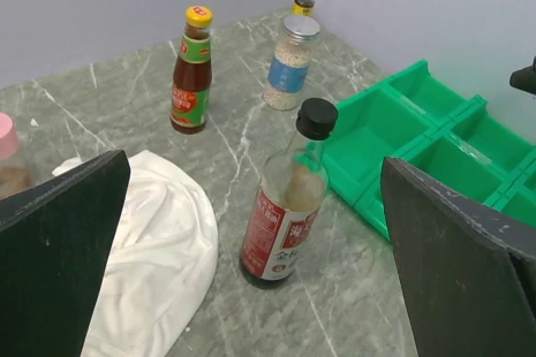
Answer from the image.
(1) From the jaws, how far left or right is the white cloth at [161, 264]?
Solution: 11.5 cm to the left.
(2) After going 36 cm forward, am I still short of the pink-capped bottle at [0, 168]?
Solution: No.
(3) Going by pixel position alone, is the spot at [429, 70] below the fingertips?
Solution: No.
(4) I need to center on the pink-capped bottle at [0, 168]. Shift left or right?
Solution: Left.
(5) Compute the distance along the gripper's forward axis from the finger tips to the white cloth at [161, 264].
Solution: 10.0 cm.
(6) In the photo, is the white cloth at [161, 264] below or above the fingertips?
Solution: Below.
